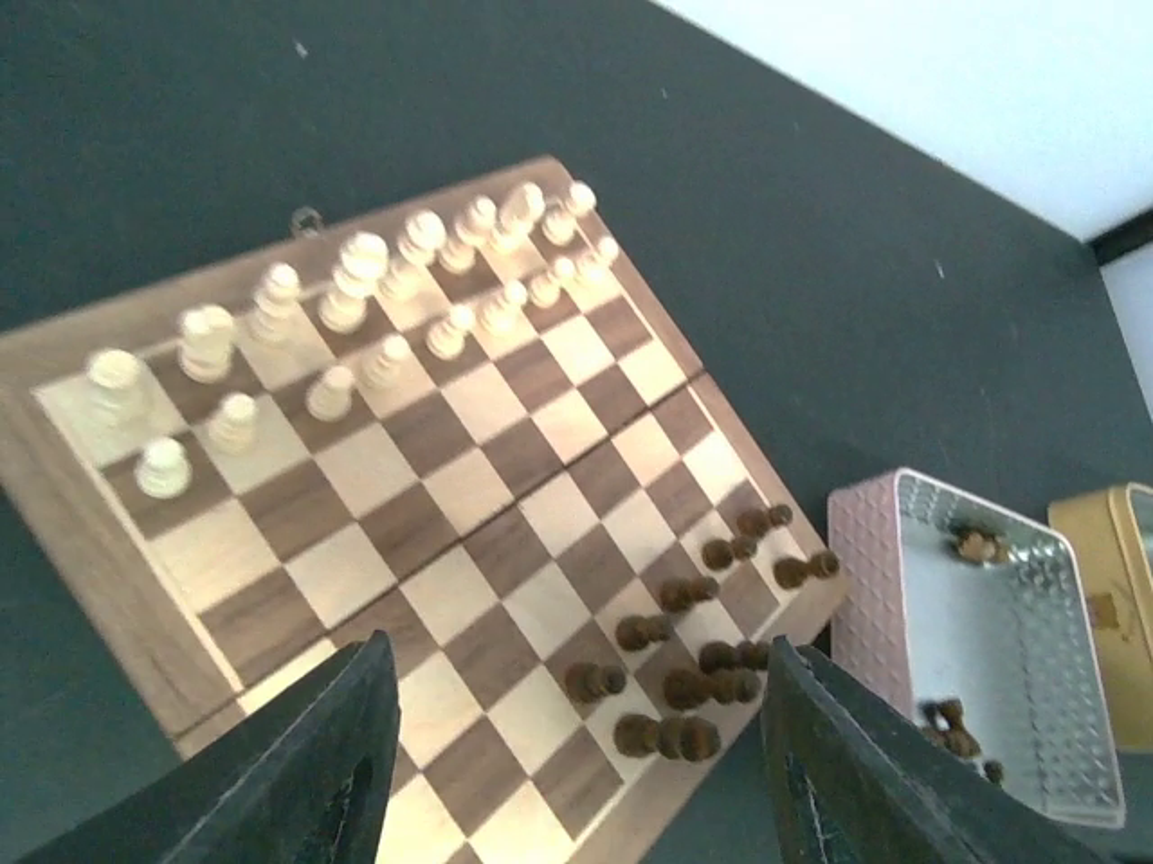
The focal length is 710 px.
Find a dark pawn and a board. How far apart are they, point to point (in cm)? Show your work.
Dark pawn: pixel (590, 683), depth ≈ 27.3 cm
Board: pixel (501, 503), depth ≈ 29.9 cm
Offset in the image plane ≈ 7.7 cm
Depth offset = 29.9 - 27.3 = 2.6 cm
Total distance = √(offset in the image plane² + depth offset²) = √(7.7² + 2.6²) = 8.1 cm
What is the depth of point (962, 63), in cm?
61.0
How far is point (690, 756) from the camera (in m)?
0.253
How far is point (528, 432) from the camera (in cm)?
31.6
